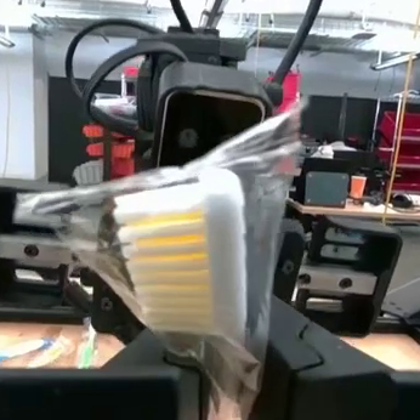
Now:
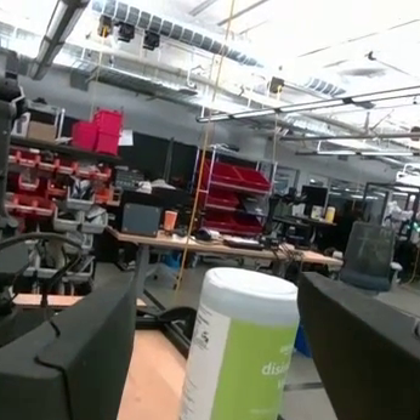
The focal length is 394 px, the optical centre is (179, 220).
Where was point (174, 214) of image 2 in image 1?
[362, 179]
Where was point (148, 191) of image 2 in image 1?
[330, 156]
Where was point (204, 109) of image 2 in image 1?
[381, 54]
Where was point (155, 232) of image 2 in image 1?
[343, 201]
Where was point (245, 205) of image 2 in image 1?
out of view
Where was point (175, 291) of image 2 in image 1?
hidden
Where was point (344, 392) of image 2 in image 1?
on the gripper
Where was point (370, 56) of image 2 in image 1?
out of view
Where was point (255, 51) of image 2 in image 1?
out of view
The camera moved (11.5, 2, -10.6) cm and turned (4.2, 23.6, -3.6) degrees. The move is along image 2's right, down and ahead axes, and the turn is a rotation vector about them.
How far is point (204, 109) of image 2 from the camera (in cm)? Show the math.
Match in image 1: (381, 54)
Lens distortion: small
Without the rotation = (381, 54) rotated by (-4.2, -23.6, 3.6) degrees = (208, 110)
Parallax in x = 208 - 204 = 4 px, too small to triangulate
Depth: about 561.7 cm
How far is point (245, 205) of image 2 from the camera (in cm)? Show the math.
Match in image 1: out of view, so can't triangulate
Depth: about 506.3 cm
